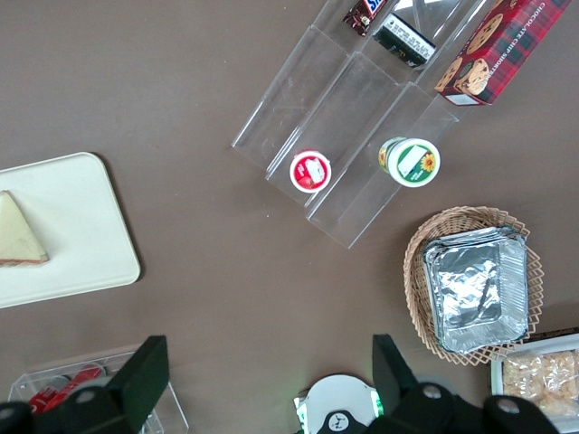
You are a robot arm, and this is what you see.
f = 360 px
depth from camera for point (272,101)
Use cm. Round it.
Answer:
59 centimeters
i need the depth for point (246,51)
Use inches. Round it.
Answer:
22 inches
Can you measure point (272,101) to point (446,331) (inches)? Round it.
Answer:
19 inches
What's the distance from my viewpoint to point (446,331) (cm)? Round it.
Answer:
62 centimeters
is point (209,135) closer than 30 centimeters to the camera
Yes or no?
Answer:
No
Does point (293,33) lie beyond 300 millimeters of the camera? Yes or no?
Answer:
Yes
